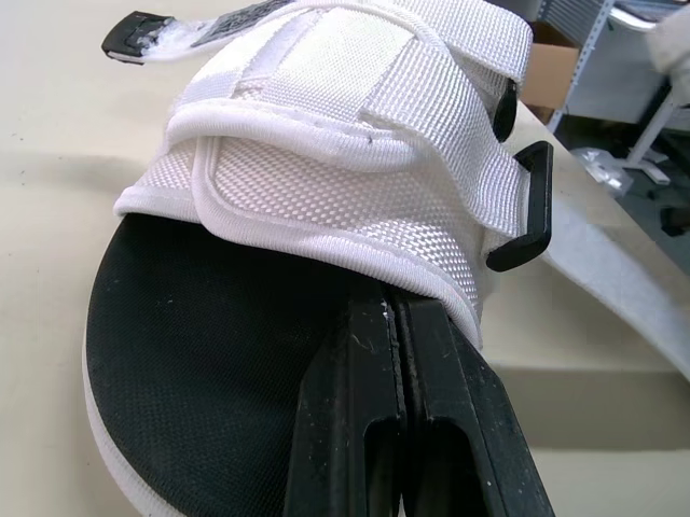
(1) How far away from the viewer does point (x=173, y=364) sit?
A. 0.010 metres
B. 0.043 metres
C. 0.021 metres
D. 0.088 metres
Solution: D
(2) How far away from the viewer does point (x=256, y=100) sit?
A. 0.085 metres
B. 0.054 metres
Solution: A
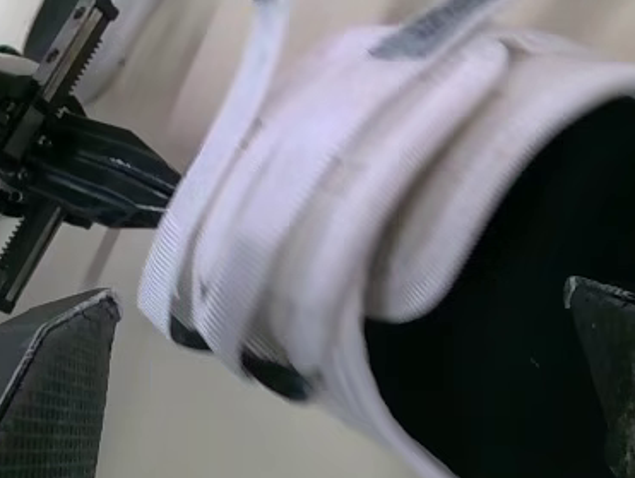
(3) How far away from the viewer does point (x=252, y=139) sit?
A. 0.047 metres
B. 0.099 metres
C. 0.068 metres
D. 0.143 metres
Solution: D
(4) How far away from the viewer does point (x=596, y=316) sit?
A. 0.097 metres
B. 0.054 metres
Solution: A
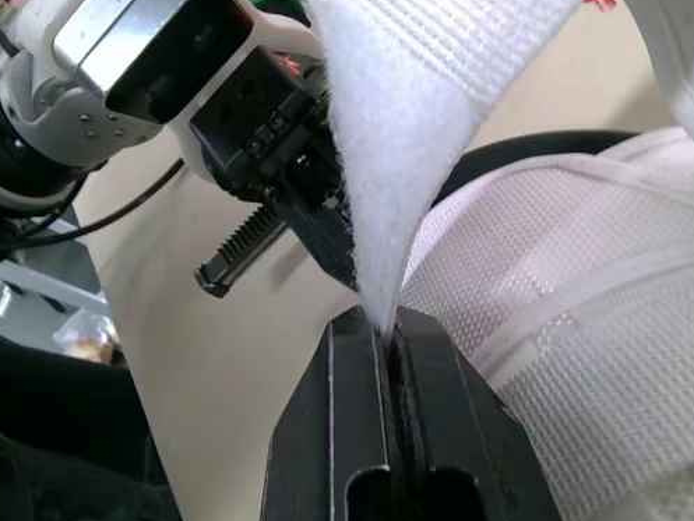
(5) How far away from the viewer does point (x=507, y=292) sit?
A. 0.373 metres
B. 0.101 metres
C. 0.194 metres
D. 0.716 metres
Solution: B
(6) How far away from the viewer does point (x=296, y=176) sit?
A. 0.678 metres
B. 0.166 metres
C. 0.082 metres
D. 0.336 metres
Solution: B
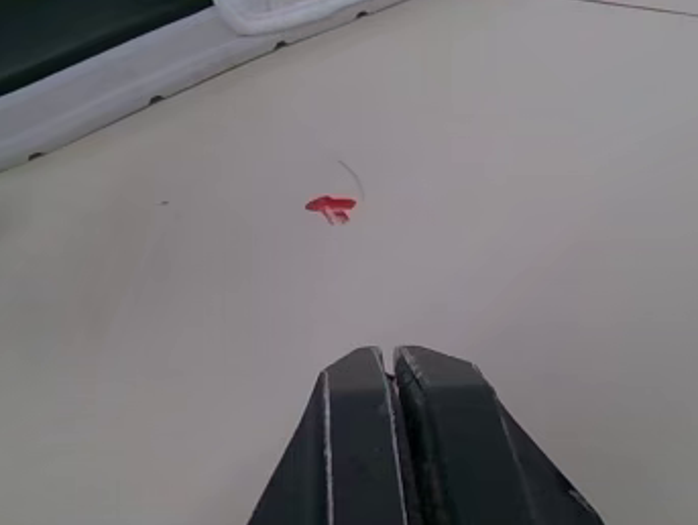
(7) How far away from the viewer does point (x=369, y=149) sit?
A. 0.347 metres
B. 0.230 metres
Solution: B
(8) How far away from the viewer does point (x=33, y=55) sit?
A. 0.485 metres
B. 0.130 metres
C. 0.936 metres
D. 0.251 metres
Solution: D
